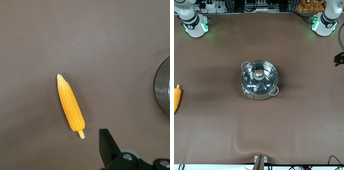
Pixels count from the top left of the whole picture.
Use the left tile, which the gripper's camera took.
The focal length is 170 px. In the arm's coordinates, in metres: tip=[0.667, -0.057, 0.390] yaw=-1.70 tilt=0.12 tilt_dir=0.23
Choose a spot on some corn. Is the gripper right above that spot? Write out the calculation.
Corn: pixel (71, 105)
Spot straight below the gripper: (60, 88)
Error right in the image ≈ 0.030 m
Error up in the image ≈ -0.053 m
Image right, in the arm's axes = (cos(yaw), sin(yaw)) = (cos(-1.70), sin(-1.70)) = (-0.129, -0.992)
Image up, in the arm's axes = (-sin(yaw), cos(yaw)) = (0.992, -0.129)
Move = error right × image right + error up × image up = 0.030 × (-0.129, -0.992) + (-0.053) × (0.992, -0.129) = (-0.056, -0.023) m
Goal = tip + move = (0.667, -0.057) + (-0.056, -0.023) = (0.611, -0.080) m
Distance to move = √((-0.056)² + (-0.023)²) = 0.061 m
Lined up (within 0.02 m)? 0.061 ≥ 0.02, so no
